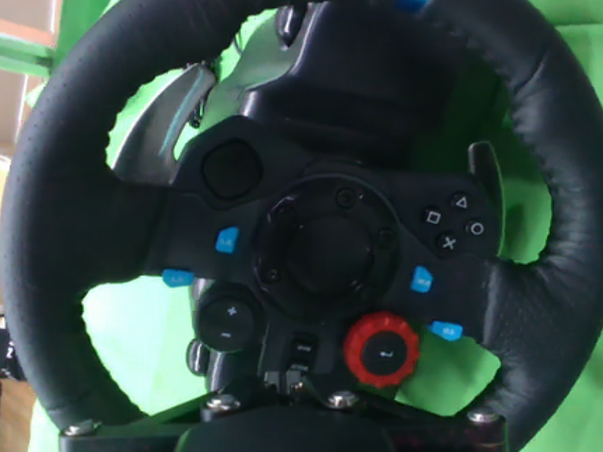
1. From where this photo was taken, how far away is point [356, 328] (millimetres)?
Approx. 301 mm.
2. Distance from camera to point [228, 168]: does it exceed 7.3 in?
Yep.
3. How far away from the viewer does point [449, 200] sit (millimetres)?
Approx. 296 mm.
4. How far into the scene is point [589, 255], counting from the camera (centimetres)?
Approx. 29.7 cm.
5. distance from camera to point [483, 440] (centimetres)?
Approx. 12.3 cm.
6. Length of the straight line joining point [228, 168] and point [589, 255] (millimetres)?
Approx. 171 mm.
